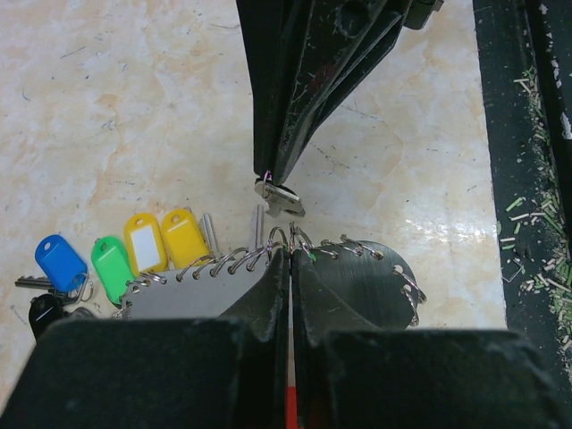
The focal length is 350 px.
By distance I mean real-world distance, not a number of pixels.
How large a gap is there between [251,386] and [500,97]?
263 mm

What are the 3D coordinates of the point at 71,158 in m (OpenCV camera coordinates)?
(-0.166, -0.043, 0.262)

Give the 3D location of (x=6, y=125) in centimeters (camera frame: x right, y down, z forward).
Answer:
(-23.7, -7.5, 28.8)

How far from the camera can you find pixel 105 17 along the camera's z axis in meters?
0.32

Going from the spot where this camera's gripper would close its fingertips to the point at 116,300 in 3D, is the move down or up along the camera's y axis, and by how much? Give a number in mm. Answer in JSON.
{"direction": "down", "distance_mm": 32}

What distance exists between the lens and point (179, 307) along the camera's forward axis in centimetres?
17.1

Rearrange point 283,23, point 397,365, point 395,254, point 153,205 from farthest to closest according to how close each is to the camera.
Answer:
1. point 153,205
2. point 395,254
3. point 283,23
4. point 397,365

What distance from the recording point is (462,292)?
181mm

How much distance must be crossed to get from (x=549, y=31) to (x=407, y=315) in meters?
0.22

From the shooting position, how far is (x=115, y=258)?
218 mm

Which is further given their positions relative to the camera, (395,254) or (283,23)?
(395,254)

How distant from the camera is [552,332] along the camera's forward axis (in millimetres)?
181

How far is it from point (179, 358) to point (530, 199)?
0.772 ft

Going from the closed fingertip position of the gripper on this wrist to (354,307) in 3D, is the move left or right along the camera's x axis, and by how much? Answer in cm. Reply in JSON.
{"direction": "right", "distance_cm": 2.5}

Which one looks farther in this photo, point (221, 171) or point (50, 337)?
point (221, 171)

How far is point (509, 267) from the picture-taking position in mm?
196

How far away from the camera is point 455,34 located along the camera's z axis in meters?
0.24

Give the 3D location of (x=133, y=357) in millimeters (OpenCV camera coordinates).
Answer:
(-15, 13, 32)

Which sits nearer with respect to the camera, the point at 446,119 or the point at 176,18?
the point at 446,119

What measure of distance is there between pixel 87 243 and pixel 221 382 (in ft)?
0.78

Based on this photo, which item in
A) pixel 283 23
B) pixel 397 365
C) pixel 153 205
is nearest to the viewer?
pixel 397 365

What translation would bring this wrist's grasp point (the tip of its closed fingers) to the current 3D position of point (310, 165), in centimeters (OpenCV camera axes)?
(1.2, -5.1, 7.4)

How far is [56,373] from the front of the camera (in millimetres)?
31

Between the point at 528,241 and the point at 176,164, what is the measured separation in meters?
0.23

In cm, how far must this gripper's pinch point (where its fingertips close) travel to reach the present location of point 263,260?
2.0

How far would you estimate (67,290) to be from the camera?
0.22 metres

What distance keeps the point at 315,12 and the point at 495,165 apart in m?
0.18
